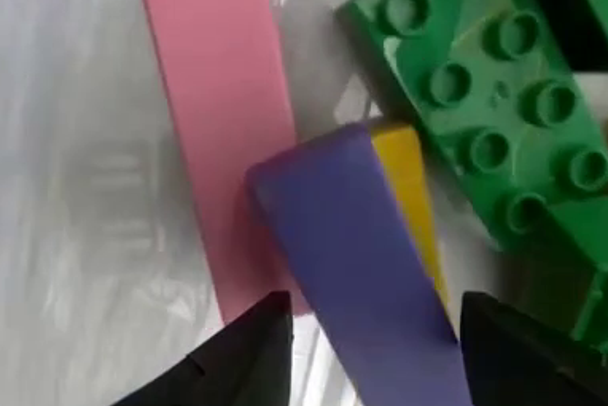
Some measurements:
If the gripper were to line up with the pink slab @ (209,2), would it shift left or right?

Left.

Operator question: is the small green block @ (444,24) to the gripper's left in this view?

No.

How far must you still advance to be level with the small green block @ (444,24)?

~13 mm.

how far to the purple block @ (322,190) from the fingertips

~30 mm.

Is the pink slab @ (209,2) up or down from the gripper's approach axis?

Up.

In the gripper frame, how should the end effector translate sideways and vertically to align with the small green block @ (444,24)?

14 mm right, 58 mm up.

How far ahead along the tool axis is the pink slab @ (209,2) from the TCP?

~13 mm.

